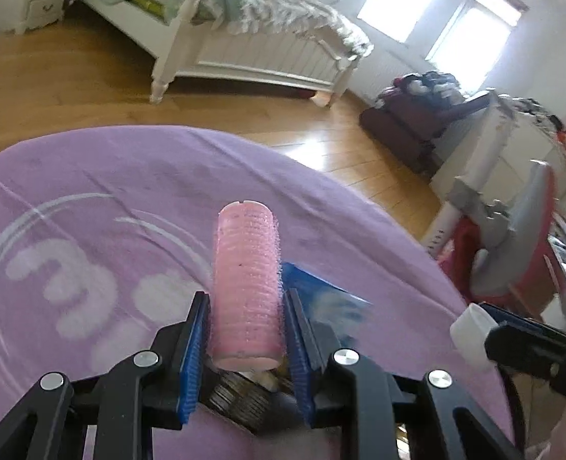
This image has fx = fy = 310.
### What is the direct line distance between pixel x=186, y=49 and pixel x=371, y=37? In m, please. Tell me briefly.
Close to 2.70 m.

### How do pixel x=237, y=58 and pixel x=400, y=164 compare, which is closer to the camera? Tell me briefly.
Pixel x=237, y=58 is closer.

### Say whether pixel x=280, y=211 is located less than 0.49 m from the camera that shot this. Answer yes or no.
yes

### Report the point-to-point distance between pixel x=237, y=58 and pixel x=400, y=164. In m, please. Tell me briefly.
approx 1.71 m

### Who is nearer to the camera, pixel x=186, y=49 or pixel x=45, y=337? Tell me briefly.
Pixel x=45, y=337, I think.

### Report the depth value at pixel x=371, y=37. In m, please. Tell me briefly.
It's about 3.03 m away.

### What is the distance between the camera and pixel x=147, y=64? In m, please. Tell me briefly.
It's 1.60 m away.

